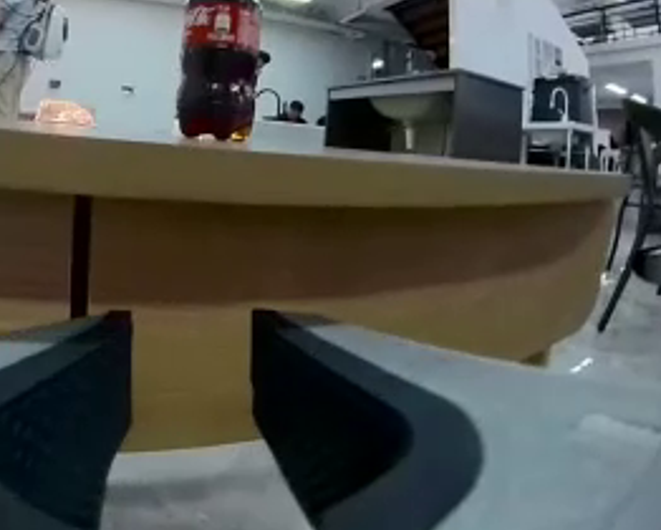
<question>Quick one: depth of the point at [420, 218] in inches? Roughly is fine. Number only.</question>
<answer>7</answer>
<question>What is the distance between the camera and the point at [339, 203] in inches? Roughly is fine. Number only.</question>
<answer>5</answer>
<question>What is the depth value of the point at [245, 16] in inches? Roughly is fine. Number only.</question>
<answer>9</answer>
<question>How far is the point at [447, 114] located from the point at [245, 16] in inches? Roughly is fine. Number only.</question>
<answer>53</answer>
